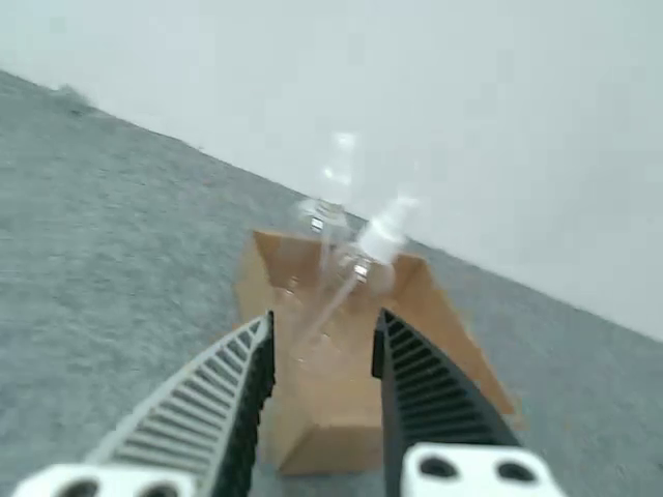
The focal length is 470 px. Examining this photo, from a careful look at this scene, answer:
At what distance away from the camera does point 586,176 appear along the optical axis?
585mm

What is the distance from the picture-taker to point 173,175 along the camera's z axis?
52.1cm

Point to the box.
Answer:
(337, 425)

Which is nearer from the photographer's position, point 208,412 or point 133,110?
point 208,412

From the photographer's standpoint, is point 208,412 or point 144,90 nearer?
point 208,412

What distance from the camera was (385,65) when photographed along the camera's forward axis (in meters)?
0.536

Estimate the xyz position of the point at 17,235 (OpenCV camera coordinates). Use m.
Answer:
(-0.234, -0.010, 0.363)

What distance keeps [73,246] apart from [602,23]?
55.1cm

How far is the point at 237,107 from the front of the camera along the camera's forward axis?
23.00 inches

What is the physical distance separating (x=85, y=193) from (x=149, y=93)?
0.205m

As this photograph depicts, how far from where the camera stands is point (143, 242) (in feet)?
1.359

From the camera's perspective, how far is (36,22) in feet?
1.829

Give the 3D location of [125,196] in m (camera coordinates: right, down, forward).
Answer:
(-0.190, -0.051, 0.457)

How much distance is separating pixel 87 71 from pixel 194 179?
20.1 centimetres

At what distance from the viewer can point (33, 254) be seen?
1.164 ft

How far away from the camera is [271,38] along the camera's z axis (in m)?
0.536

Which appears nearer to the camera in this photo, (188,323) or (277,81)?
(188,323)

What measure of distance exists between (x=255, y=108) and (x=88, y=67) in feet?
0.679
